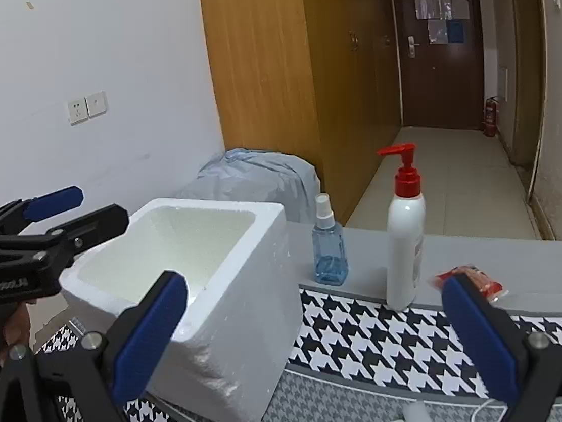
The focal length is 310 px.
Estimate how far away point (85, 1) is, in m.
0.793
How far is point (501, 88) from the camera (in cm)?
277.4
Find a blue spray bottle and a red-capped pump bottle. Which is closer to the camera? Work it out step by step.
Blue spray bottle: pixel (328, 239), depth ≈ 39.0 cm
Red-capped pump bottle: pixel (407, 209), depth ≈ 30.6 cm
Comparison: 30.6 < 39.0
Answer: red-capped pump bottle
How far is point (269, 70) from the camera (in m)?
1.404
